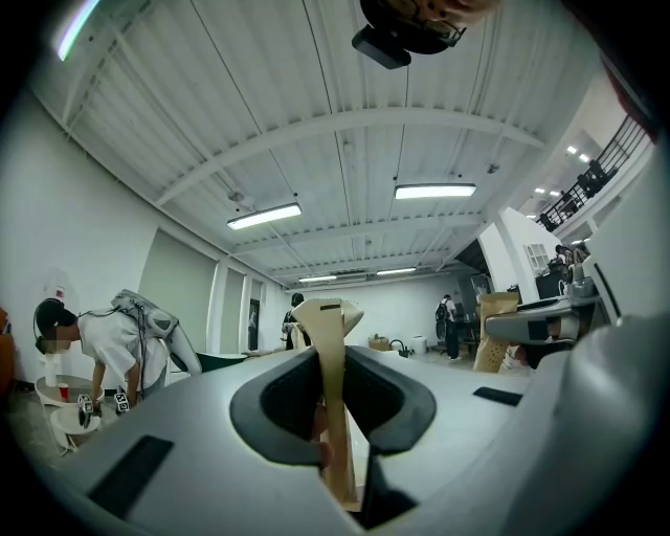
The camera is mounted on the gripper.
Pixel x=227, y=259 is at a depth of 327.3 cm.
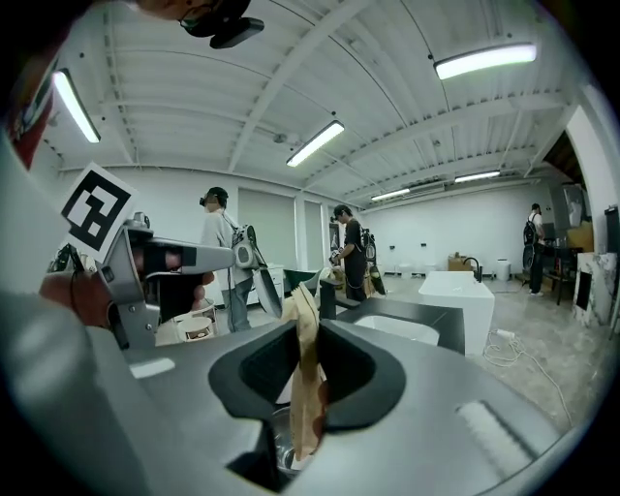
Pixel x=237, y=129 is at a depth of 166.1 cm.
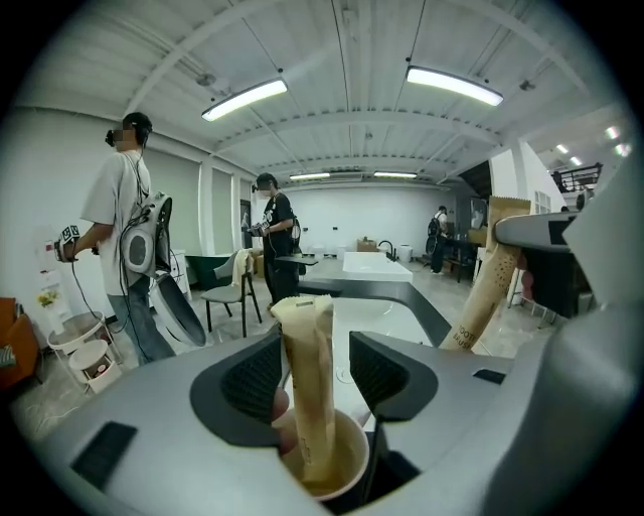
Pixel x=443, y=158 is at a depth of 276.8 cm.
